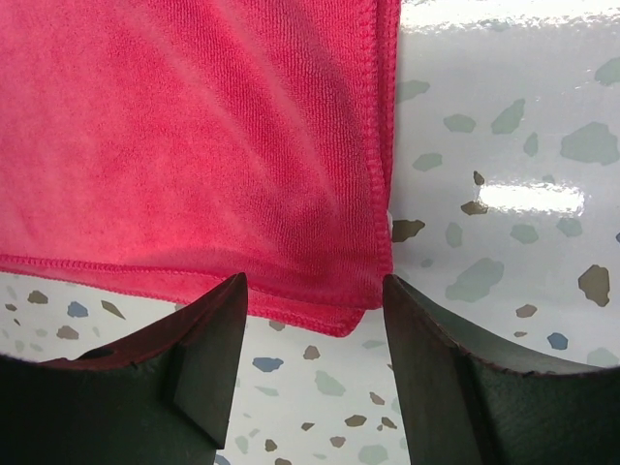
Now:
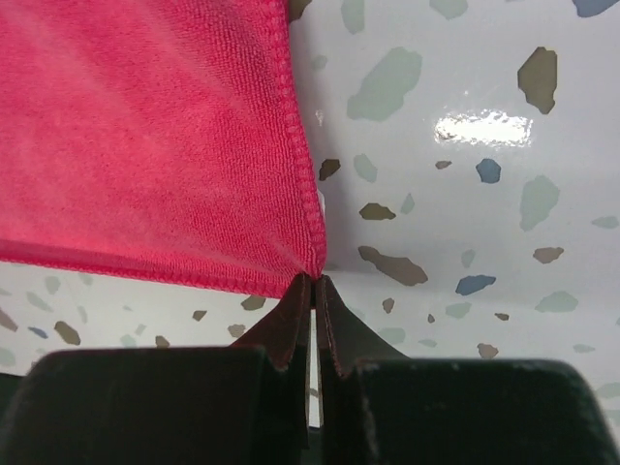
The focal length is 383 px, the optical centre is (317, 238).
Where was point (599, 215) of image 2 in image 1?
out of view
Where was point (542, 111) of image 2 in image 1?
[600, 304]
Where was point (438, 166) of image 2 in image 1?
[516, 334]
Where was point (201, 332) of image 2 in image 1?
[306, 440]
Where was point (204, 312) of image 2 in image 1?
[312, 424]
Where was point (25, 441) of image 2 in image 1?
on the gripper
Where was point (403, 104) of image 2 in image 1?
[489, 292]
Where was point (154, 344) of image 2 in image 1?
[263, 445]
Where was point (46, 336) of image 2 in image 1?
hidden
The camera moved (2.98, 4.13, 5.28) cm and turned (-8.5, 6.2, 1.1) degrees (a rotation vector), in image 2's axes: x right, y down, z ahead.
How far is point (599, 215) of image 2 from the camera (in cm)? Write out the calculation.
Same point in image 1: out of view, so can't triangulate
Depth ≈ 13.4 cm
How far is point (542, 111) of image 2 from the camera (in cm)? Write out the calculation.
Same point in image 1: (600, 304)
Lens distortion: small
Without the rotation = (600, 304) rotated by (8.5, -6.2, -1.1) degrees = (538, 239)
Shift in y = 239 - 111 = 128 px
Pixels from centre = 239 - 238 = 1 px
Depth = (focal length · move down - pixels from centre · move ahead) / shift = (383 · 4.13 - 1 · 5.28) / 128 = (1581.79 - 5.28) / 128 = 1576.51 / 128 = 12.3 cm
